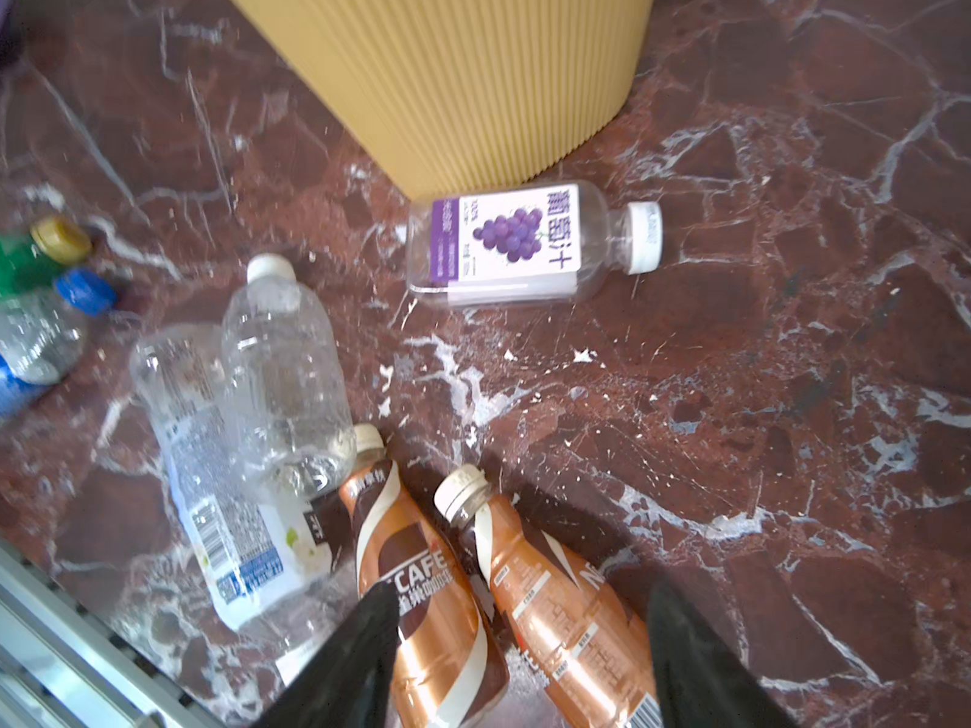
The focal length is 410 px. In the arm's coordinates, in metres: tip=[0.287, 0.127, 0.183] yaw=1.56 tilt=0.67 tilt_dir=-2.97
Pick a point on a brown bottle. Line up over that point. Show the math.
Brown bottle: at (583, 640)
Where the gripper would land: (553, 503)
Error right in the picture ≈ 0.017 m
Error up in the picture ≈ -0.054 m
Picture right, in the arm's axes = (cos(yaw), sin(yaw)) = (cos(1.56), sin(1.56)) = (0.011, 1.000)
Picture up, in the arm's axes = (-sin(yaw), cos(yaw)) = (-1.000, 0.011)
Move = error right · picture right + error up · picture up = 0.017 · (0.011, 1.000) + (-0.054) · (-1.000, 0.011) = (0.054, 0.016) m
Goal = tip + move = (0.287, 0.127) + (0.054, 0.016) = (0.341, 0.143) m
Length of the move = √(0.054² + 0.016²) = 0.056 m
Lined up before moving (within 0.02 m)? 0.056 ≥ 0.02, so no
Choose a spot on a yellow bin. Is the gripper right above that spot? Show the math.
Yellow bin: at (469, 87)
Where the gripper would land: (553, 503)
Error right in the picture ≈ -0.031 m
Error up in the picture ≈ 0.197 m
Picture right, in the arm's axes = (cos(yaw), sin(yaw)) = (cos(1.56), sin(1.56)) = (0.011, 1.000)
Picture up, in the arm's axes = (-sin(yaw), cos(yaw)) = (-1.000, 0.011)
Move = error right · picture right + error up · picture up = -0.031 · (0.011, 1.000) + 0.197 · (-1.000, 0.011) = (-0.197, -0.029) m
Goal = tip + move = (0.287, 0.127) + (-0.197, -0.029) = (0.090, 0.098) m
Length of the move = √((-0.197)² + (-0.029)²) = 0.199 m
Lined up (within 0.02 m)? 0.199 ≥ 0.02, so no
